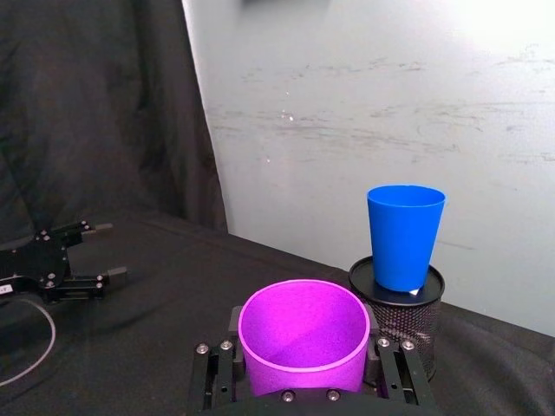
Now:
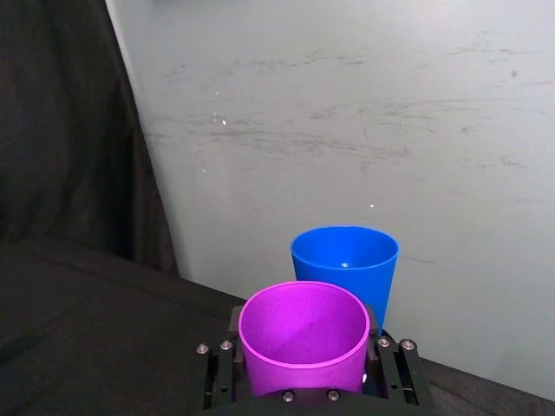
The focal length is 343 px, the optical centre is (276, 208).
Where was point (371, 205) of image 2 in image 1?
hidden
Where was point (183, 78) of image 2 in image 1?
[258, 79]
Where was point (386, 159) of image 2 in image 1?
[436, 153]
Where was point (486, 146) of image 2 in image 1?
[528, 144]
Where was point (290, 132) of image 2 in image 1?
[351, 128]
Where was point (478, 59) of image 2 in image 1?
[525, 68]
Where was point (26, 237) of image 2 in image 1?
[122, 206]
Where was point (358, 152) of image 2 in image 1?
[411, 146]
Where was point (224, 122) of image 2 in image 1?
[291, 118]
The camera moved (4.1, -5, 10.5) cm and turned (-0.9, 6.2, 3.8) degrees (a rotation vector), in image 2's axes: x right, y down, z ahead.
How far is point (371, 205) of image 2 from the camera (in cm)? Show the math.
In image 1: hidden, so can't triangulate
Estimated depth ≈ 60.0 cm
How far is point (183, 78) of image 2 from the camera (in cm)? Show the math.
In image 1: (258, 79)
Lens distortion: small
Without the rotation = (258, 79) rotated by (0.9, -6.2, -3.8) degrees = (211, 74)
Parallax in x = 211 - 183 = 28 px
Pixels from centre = 211 - 276 = -65 px
Depth = (focal length × move right - pixels from centre × move ahead) / parallax = (343 × 4.1 - (-65) × 10.5) / 28 = (1406.3 - (-682.5)) / 28 = 2088.8 / 28 = 74.6 cm
